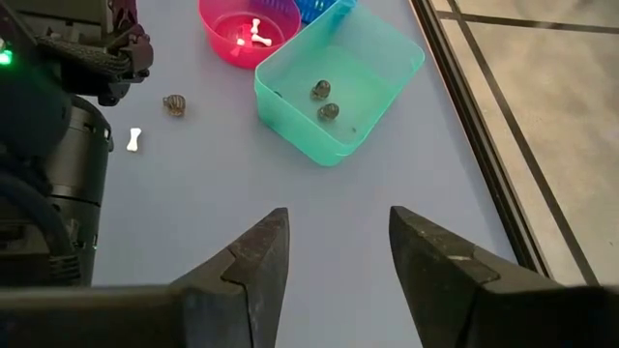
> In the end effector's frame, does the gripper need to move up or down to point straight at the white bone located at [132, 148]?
down
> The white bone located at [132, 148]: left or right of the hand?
left
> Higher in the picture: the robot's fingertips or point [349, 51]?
Point [349, 51]
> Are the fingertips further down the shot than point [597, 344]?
No
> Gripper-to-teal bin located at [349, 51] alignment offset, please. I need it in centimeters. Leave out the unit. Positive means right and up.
[4.5, 6.1]
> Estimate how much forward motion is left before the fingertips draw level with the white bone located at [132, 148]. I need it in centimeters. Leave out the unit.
19.7
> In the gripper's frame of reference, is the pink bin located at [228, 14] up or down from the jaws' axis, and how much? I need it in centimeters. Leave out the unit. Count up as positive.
10.6
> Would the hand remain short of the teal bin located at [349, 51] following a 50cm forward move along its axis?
No
